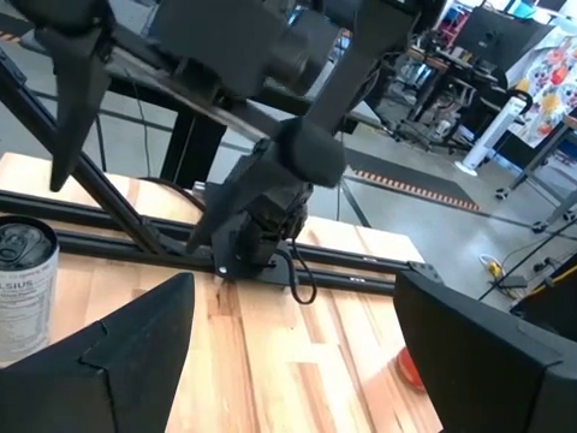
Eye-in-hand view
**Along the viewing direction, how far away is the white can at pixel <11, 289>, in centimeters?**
Approximately 24.9 cm

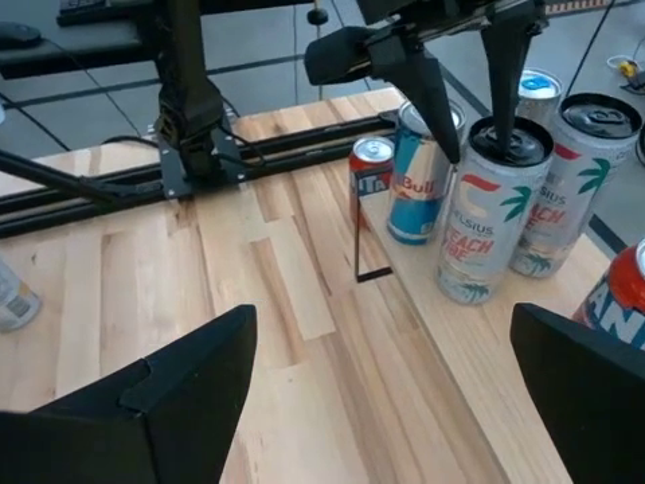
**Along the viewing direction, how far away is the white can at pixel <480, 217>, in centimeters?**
Approximately 28.8 cm

